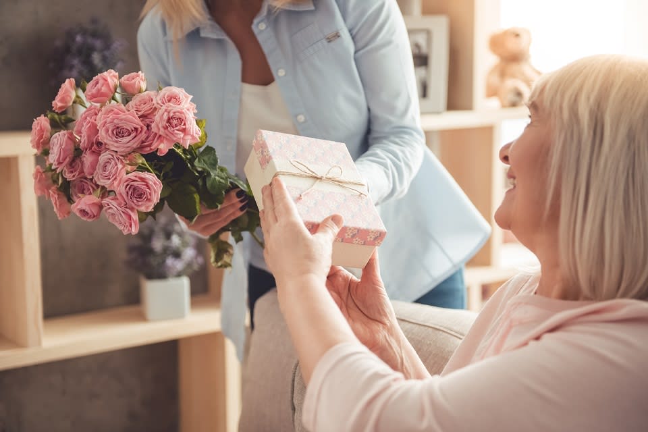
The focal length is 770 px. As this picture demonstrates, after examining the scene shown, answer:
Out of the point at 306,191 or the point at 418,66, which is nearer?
the point at 306,191

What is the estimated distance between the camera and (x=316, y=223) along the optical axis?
1.16 meters

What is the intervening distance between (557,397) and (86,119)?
880 mm

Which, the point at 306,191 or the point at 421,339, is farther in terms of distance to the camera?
the point at 421,339

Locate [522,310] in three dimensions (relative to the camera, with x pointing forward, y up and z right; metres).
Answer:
(1.04, -0.13, 0.27)

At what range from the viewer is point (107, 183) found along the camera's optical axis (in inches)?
49.1

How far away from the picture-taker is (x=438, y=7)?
2.60m

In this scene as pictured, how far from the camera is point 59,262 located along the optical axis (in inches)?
94.3

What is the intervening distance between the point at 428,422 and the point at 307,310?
20cm

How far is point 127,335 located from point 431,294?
888mm

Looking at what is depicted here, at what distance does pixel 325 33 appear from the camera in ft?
5.42

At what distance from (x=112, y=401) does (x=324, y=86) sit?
1.47 meters

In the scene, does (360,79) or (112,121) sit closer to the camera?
(112,121)

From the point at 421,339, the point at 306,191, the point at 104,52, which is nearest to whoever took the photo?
the point at 306,191

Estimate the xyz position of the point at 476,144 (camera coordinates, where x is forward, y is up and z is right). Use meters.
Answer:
(2.68, 0.25, 0.53)

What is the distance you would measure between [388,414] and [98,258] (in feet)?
5.79

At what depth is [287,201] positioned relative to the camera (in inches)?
42.8

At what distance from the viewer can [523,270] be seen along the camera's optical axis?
4.10 feet

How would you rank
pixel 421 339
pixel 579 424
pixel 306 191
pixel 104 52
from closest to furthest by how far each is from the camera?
pixel 579 424 → pixel 306 191 → pixel 421 339 → pixel 104 52

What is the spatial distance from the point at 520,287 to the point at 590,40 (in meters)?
2.22

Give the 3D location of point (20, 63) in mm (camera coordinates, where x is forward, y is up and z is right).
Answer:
(2195, 435, -868)

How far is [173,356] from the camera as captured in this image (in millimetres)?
2678

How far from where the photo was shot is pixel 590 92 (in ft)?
3.09
